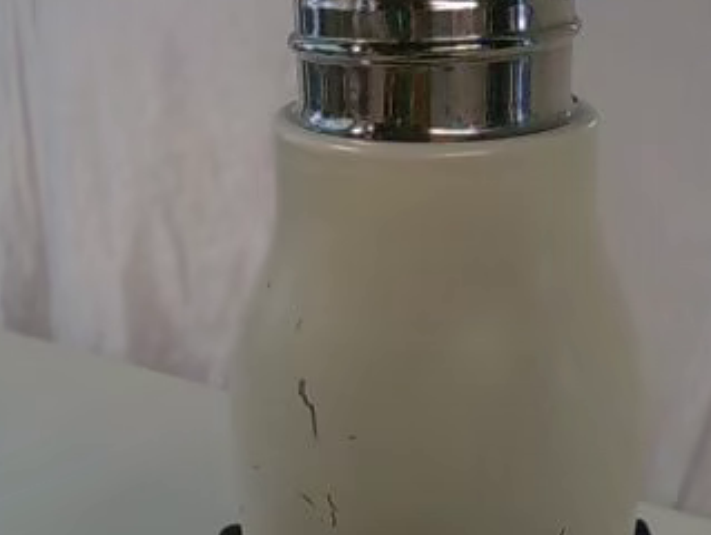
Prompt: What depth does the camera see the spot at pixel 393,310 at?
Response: It's roughly 0.118 metres from the lens.

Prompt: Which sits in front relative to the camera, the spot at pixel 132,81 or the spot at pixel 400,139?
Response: Pretty sure it's the spot at pixel 400,139.

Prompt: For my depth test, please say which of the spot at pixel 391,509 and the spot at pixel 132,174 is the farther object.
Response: The spot at pixel 132,174 is deeper.

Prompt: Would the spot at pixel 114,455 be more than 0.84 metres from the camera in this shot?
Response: No.

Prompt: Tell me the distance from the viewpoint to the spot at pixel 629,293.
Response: Around 0.497 metres.

